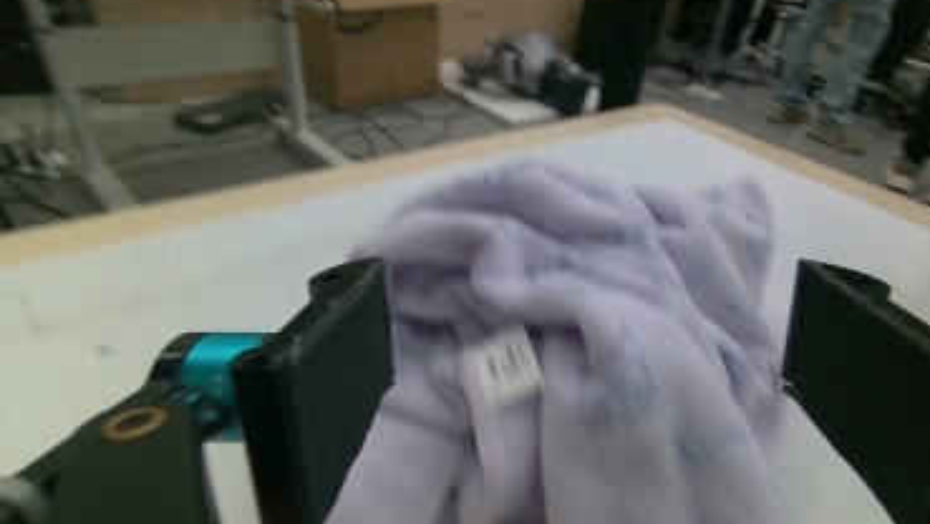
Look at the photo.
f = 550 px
Operator: how wide would u say the small white label at (x=502, y=356) is
(in centimetres) Number only.
Robot: 1.7
Operator: Is the small white label at (x=502, y=356) farther from the camera than the lilac towel, or is it the other way around?
Robot: small white label
